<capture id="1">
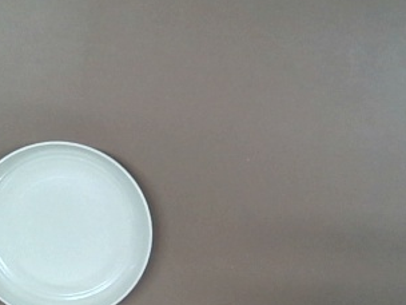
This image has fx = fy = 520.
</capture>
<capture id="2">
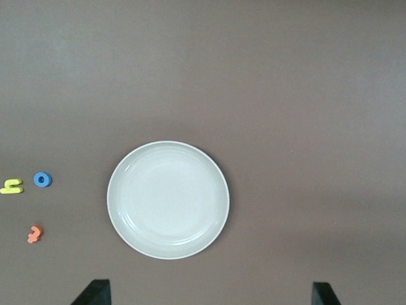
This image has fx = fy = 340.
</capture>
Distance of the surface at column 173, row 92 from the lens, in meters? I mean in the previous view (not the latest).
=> Close to 0.558 metres.
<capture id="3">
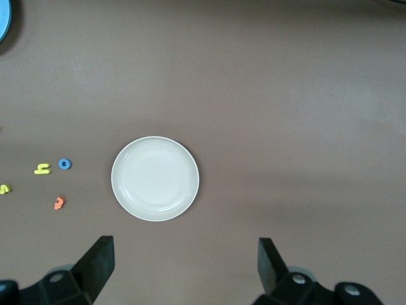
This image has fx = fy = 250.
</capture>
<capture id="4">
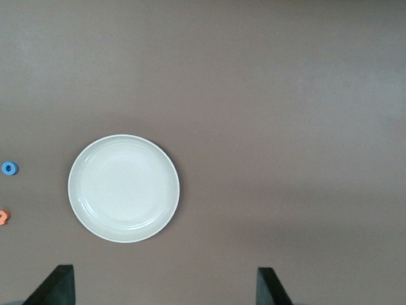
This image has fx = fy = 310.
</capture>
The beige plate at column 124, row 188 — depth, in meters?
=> It's about 0.565 metres away.
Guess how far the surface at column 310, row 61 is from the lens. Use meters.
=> The depth is 0.560 metres.
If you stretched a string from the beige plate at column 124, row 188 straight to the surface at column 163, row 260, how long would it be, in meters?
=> Approximately 0.159 metres.
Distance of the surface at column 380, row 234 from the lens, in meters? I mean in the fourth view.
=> Somewhere near 0.608 metres.
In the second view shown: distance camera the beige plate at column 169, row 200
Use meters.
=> Its depth is about 0.580 metres.
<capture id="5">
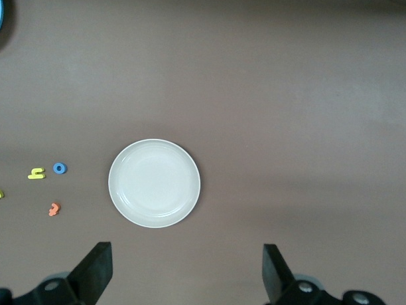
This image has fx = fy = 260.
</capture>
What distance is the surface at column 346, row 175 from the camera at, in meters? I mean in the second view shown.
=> It's roughly 0.554 metres from the lens.
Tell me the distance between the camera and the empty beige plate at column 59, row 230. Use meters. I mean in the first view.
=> Around 0.557 metres.
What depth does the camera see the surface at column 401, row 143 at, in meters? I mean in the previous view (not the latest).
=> Roughly 0.588 metres from the viewpoint.
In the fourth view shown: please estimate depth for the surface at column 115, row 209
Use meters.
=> Roughly 0.569 metres from the viewpoint.
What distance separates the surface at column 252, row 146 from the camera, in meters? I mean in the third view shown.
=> The camera is 0.571 metres from the surface at column 252, row 146.
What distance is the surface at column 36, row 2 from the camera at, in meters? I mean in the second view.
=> 0.566 metres or so.
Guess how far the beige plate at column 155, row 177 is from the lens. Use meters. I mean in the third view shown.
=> Somewhere near 0.574 metres.
